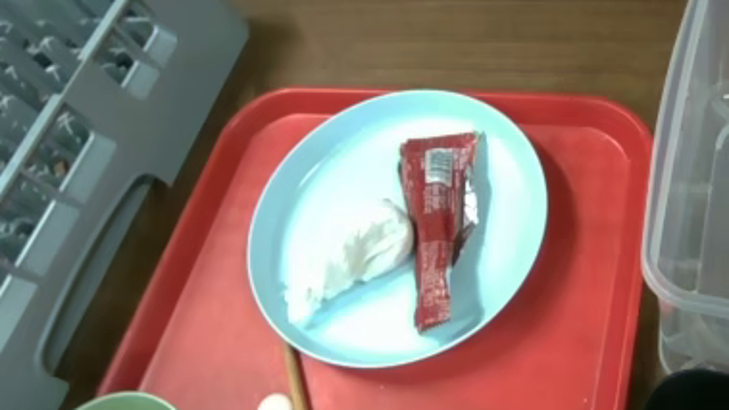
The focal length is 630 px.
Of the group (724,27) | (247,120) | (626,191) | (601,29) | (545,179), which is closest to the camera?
(724,27)

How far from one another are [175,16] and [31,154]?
147 mm

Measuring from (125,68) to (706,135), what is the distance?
1.265ft

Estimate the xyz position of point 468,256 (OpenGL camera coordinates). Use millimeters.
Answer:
(60, -30, -353)

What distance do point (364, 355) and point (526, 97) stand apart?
18.5cm

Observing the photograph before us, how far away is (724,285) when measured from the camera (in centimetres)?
29.2

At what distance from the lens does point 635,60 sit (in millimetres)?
386

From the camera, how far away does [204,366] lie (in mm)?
393

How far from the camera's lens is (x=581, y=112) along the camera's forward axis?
369 millimetres

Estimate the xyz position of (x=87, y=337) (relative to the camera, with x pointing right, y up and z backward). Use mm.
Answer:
(-183, -90, -442)

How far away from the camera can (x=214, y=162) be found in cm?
45.7

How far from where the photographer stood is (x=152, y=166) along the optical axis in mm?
471

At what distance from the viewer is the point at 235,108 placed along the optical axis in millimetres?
505

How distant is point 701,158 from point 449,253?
0.148m

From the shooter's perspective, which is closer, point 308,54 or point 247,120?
point 247,120

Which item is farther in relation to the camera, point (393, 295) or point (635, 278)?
point (393, 295)

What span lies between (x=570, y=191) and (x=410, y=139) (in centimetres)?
11.1

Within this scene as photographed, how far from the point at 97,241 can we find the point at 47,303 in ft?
0.173

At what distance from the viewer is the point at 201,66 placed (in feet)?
1.646

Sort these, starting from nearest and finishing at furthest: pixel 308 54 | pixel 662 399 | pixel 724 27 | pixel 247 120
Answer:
pixel 662 399, pixel 724 27, pixel 247 120, pixel 308 54

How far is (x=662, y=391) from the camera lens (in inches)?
9.85

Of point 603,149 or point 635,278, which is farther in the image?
point 603,149

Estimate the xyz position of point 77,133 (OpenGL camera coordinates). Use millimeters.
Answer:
(-185, 46, -437)
